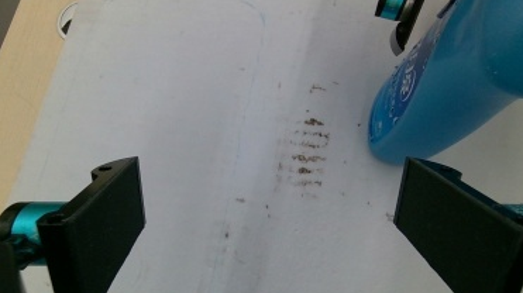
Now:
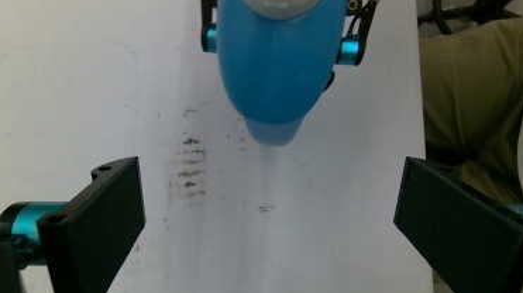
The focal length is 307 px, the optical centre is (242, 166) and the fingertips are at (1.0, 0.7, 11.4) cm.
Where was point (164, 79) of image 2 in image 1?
[292, 49]
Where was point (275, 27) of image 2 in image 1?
out of view
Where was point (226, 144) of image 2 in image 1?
[355, 133]
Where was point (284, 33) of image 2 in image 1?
out of view
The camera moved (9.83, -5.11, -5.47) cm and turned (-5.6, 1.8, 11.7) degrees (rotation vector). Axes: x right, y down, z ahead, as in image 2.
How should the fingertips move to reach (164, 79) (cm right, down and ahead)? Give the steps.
Same point in image 1: (292, 49)
Lens distortion: small
With the camera's turn undone = (292, 49) rotated by (5.6, -1.8, -11.7) degrees = (255, 7)
Parallax in x = 255 − 164 = 91 px
Pixels from centre = 255 − 242 = 13 px
Depth = (focal length × move right − pixels from centre × move ahead) ÷ parallax = (307 × 9.83 − 13 × (-5.47)) ÷ 91 = (3017.81 − (-71.11)) ÷ 91 = 3088.92 ÷ 91 = 33.9 cm
Right of the camera = (x − centre x) × depth ÷ focal length = (164 − 242) × 33.9 ÷ 307 = -8.6 cm
Down from the camera = (y − centre y) × depth ÷ focal length = (79 − 166) × 33.9 ÷ 307 = -9.6 cm
Offset = (right, down, depth) − fingertips = (-8.6, -9.6, 33.9) − (1.0, 0.7, 11.4) = (-9.6, -10.3, 22.5) cm
Would closing now pinch that exact spot? no
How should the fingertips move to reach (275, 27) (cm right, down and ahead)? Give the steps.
Same point in image 1: out of view, so can't triangulate
Estimated depth ≈ 13.8 cm
Right of the camera = (x − centre x) × depth ÷ focal length = (275 − 242) × 13.8 ÷ 307 = 1.5 cm
Down from the camera = (y − centre y) × depth ÷ focal length = (27 − 166) × 13.8 ÷ 307 = -6.2 cm
Offset = (right, down, depth) − fingertips = (1.5, -6.2, 13.8) − (1.0, 0.7, 11.4) = (0.5, -6.9, 2.4) cm
Would closing now pinch that exact spot? no
